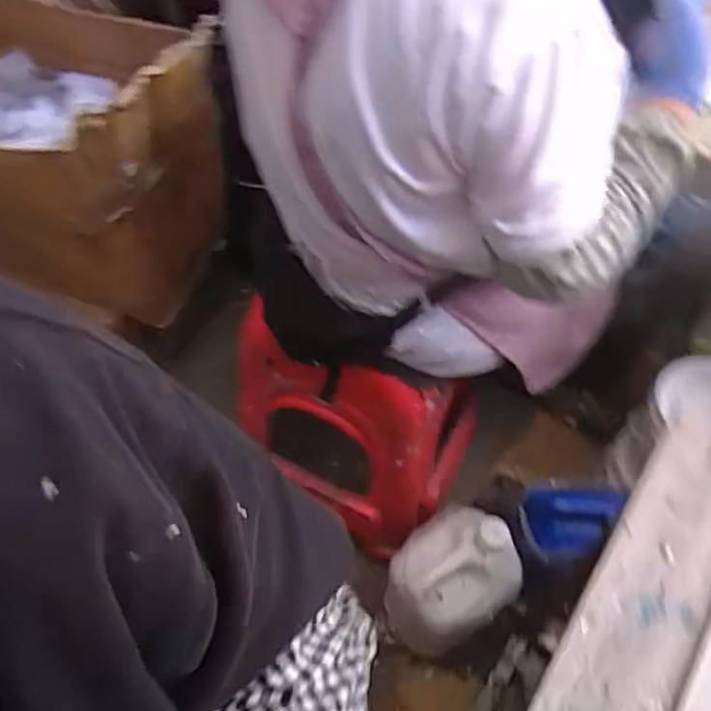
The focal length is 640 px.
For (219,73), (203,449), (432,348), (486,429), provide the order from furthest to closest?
1. (486,429)
2. (219,73)
3. (432,348)
4. (203,449)

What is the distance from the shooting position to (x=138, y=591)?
0.194 metres

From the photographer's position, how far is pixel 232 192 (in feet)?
4.344

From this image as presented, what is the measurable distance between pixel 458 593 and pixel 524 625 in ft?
0.799

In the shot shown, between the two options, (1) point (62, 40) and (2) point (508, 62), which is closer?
(2) point (508, 62)

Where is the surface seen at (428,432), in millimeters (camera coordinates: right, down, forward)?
(108, 113, 940)

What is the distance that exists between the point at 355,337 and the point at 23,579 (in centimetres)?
60.5

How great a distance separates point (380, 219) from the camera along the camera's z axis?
0.550 meters

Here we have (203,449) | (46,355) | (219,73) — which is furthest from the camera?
(219,73)

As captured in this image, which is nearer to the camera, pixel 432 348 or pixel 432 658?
pixel 432 348

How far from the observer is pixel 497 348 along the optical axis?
2.460ft

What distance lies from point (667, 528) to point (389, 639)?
0.718 m

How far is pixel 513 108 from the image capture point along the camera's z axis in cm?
42.9

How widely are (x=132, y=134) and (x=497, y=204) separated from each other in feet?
2.298

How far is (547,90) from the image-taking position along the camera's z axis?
423 mm

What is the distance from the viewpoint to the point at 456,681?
1.084 m

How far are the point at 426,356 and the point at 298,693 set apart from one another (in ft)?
1.580

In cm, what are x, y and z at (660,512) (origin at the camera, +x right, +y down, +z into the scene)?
(25.3, 13.0, 52.9)

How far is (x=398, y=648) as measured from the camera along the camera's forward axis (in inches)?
43.65

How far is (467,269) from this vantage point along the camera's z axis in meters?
0.615

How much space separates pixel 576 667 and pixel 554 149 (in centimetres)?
37.4

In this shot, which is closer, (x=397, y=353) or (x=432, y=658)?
(x=397, y=353)

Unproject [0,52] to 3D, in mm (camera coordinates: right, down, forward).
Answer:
(-656, -560, 1178)
